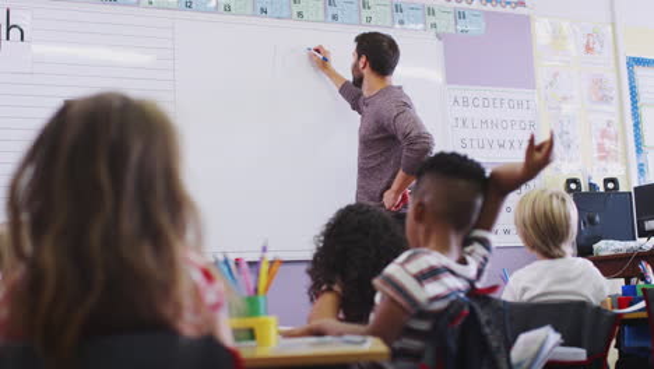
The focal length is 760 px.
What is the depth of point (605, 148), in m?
4.582
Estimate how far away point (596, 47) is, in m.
4.668
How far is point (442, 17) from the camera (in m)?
4.176
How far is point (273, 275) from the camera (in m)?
1.522
